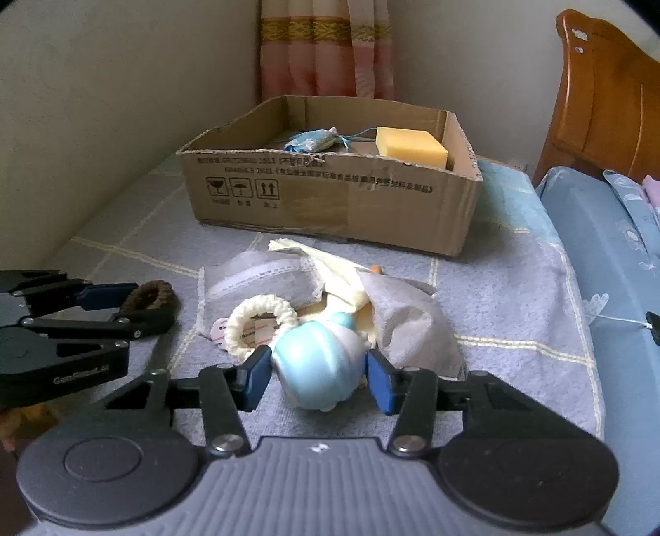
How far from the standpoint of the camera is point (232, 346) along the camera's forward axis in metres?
0.167

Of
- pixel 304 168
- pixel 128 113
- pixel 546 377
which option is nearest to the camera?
pixel 546 377

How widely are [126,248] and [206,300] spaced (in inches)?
5.41

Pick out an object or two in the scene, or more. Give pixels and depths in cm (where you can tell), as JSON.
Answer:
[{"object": "open cardboard box", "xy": [330, 198], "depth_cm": 23.3}, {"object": "pale blue soft toy", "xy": [318, 359], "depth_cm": 12.0}, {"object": "blue pouch", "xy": [314, 140], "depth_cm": 34.2}, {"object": "white ring scrunchie", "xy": [264, 303]}, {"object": "cream cloth", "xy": [330, 268], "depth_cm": 21.6}, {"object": "yellow sponge", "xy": [411, 146], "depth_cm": 29.4}]

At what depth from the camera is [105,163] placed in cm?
32.8

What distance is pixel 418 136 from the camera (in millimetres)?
332

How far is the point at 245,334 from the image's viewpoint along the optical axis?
173 millimetres

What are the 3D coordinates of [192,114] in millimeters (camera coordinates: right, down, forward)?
(-244, -320, 483)

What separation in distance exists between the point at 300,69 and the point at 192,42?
0.304m

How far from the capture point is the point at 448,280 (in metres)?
0.234

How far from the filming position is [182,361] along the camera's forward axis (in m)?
0.184

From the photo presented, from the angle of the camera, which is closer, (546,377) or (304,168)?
(546,377)

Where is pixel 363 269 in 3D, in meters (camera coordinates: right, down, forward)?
(0.027, -0.009, 0.197)

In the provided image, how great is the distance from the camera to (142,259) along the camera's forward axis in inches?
9.98

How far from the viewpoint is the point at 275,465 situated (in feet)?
0.164

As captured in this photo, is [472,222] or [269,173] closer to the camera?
[269,173]

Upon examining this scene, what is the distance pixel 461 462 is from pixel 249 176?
0.786 feet
